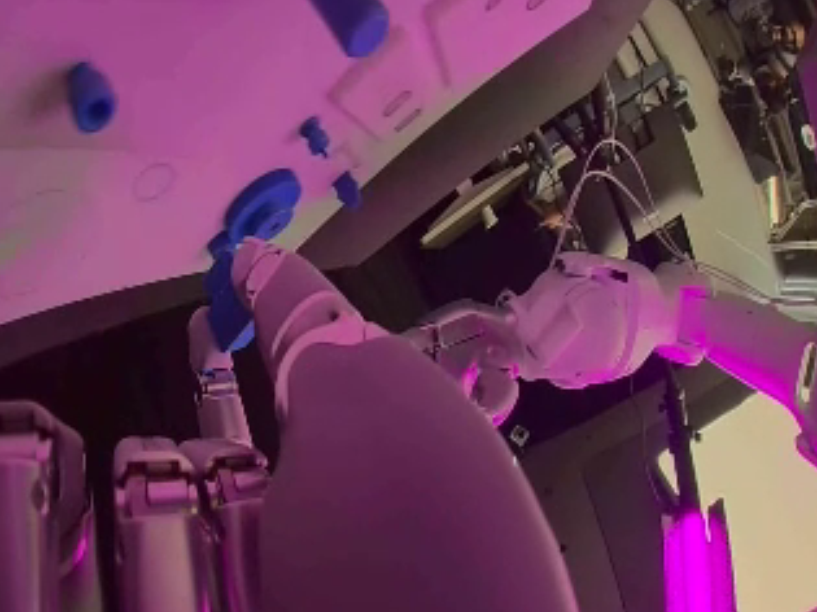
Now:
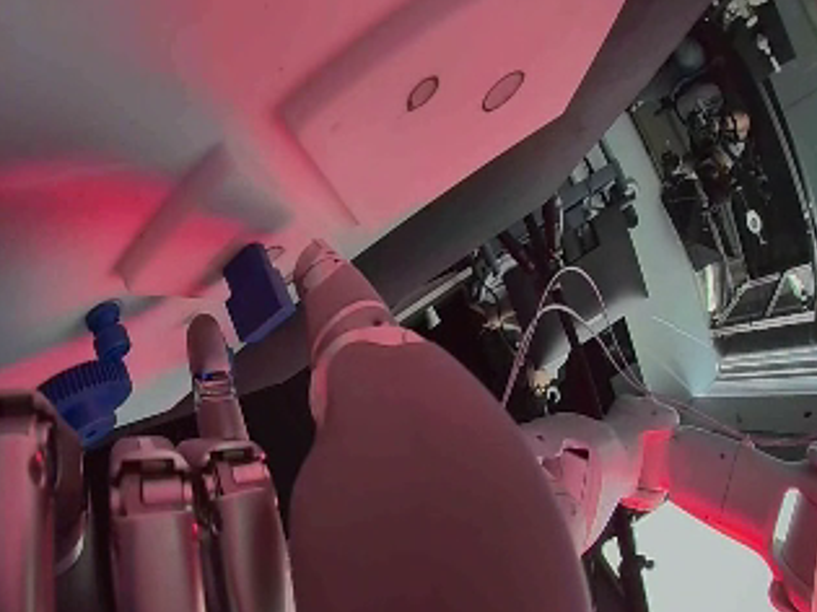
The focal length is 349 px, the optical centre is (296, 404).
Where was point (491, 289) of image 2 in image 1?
[548, 186]
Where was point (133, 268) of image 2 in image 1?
[343, 90]
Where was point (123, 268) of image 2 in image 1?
[335, 90]
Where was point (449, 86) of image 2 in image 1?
out of view
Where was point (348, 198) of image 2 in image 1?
[449, 64]
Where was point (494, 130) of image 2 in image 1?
[535, 23]
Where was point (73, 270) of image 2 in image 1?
[315, 85]
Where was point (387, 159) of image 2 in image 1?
[472, 40]
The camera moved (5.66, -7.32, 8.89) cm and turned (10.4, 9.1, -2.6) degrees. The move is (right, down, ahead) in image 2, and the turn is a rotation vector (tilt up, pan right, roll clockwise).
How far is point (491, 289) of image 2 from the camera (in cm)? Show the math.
In image 1: (548, 186)
Lens distortion: too large to triangulate
Estimated depth ≈ 130.4 cm
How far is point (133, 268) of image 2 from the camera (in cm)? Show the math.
In image 1: (343, 90)
Lens distortion: too large to triangulate
Estimated depth ≈ 10.3 cm
